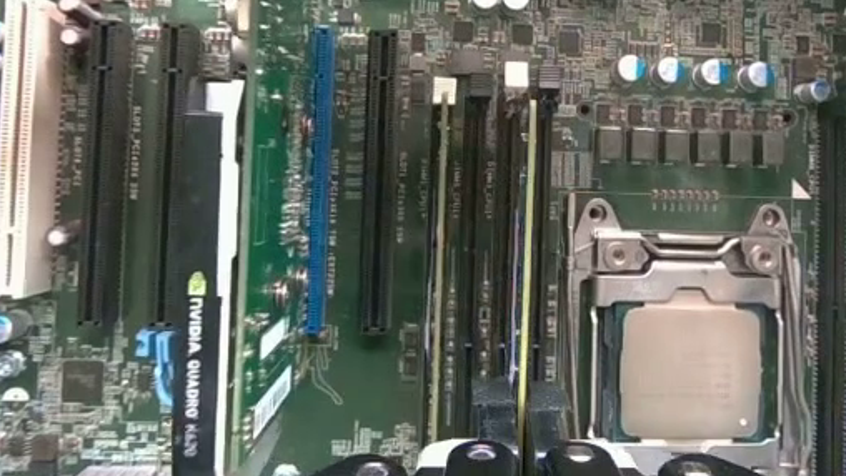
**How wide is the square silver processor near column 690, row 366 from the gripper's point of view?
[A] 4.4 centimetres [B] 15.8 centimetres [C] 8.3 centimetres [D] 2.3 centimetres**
[A]

